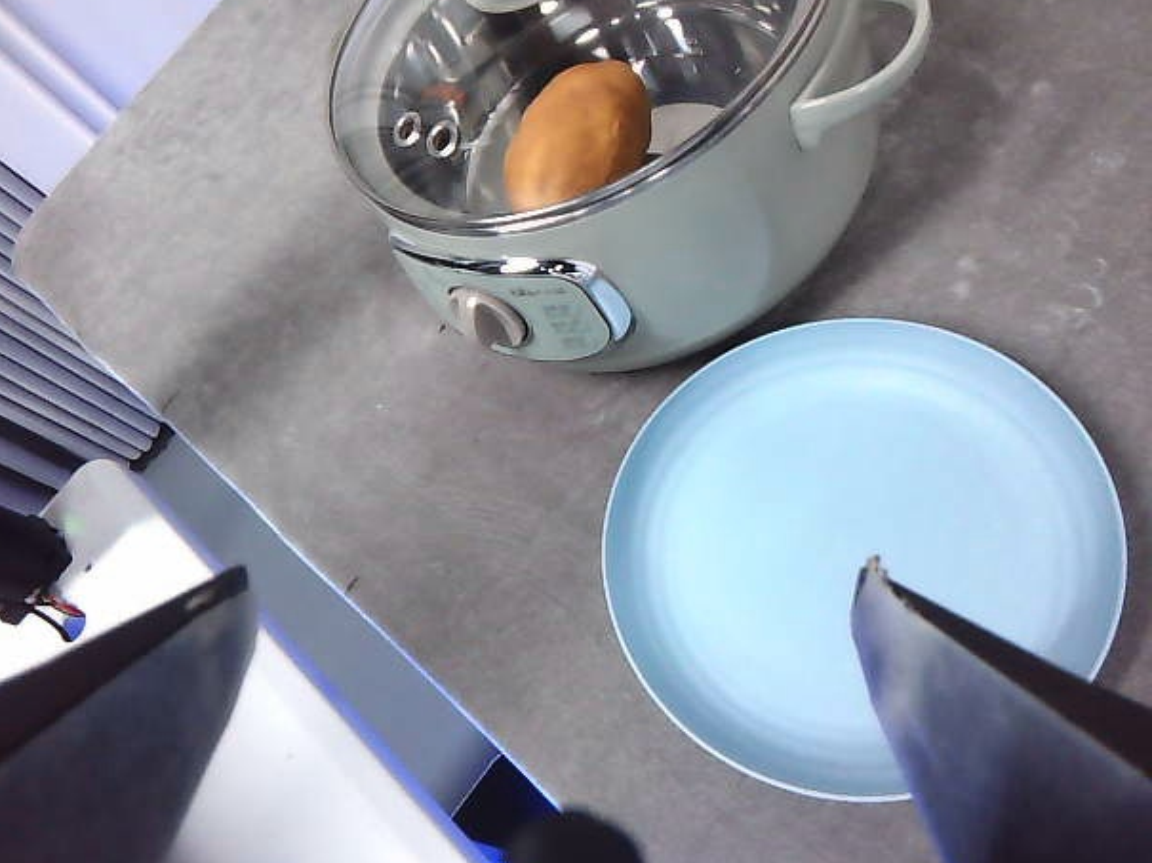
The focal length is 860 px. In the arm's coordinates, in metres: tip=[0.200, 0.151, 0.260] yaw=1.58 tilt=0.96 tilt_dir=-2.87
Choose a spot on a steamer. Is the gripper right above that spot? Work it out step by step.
Steamer: pixel (695, 220)
Going straight down, the gripper lands at: (773, 806)
Offset right in the image ~ 0.009 m (measured in the arm's xy plane; from this camera angle, the point appears left of the landing spot)
Offset up in the image ~ 0.199 m
Image right, in the arm's axes = (cos(yaw), sin(yaw)) = (cos(1.58), sin(1.58)) = (-0.009, 1.000)
Image up, in the arm's axes = (-sin(yaw), cos(yaw)) = (-1.000, -0.009)
Move = offset right * image right + offset up * image up = 0.009 * (-0.009, 1.000) + 0.199 * (-1.000, -0.009) = (-0.199, 0.007) m
Target = tip + move = (0.200, 0.151) + (-0.199, 0.007) = (0.001, 0.158) m
Distance to move = sqrt((-0.199)**2 + 0.007**2) = 0.199 m
Lined up (within 0.02 m)? 0.199 >= 0.02, so no
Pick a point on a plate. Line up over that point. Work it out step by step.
Plate: pixel (848, 522)
Going straight down, the gripper lands at: (773, 806)
Offset right in the image ~ 0.046 m
Offset up in the image ~ 0.109 m
Image right, in the arm's axes = (cos(yaw), sin(yaw)) = (cos(1.58), sin(1.58)) = (-0.009, 1.000)
Image up, in the arm's axes = (-sin(yaw), cos(yaw)) = (-1.000, -0.009)
Move = offset right * image right + offset up * image up = 0.046 * (-0.009, 1.000) + 0.109 * (-1.000, -0.009) = (-0.109, 0.045) m
Target = tip + move = (0.200, 0.151) + (-0.109, 0.045) = (0.091, 0.196) m
Distance to move = sqrt((-0.109)**2 + 0.045**2) = 0.118 m
Lined up before the move (within 0.02 m)? 0.118 >= 0.02, so no
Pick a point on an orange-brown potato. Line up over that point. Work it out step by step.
Orange-brown potato: pixel (579, 136)
Going straight down, the gripper lands at: (773, 806)
Offset right in the image ~ -0.041 m
Offset up in the image ~ 0.269 m
Image right, in the arm's axes = (cos(yaw), sin(yaw)) = (cos(1.58), sin(1.58)) = (-0.009, 1.000)
Image up, in the arm's axes = (-sin(yaw), cos(yaw)) = (-1.000, -0.009)
Move = offset right * image right + offset up * image up = -0.041 * (-0.009, 1.000) + 0.269 * (-1.000, -0.009) = (-0.269, -0.043) m
Target = tip + move = (0.200, 0.151) + (-0.269, -0.043) = (-0.069, 0.108) m
Distance to move = sqrt((-0.269)**2 + (-0.043)**2) = 0.272 m
Lined up before the move (within 0.02 m)? 0.272 >= 0.02, so no
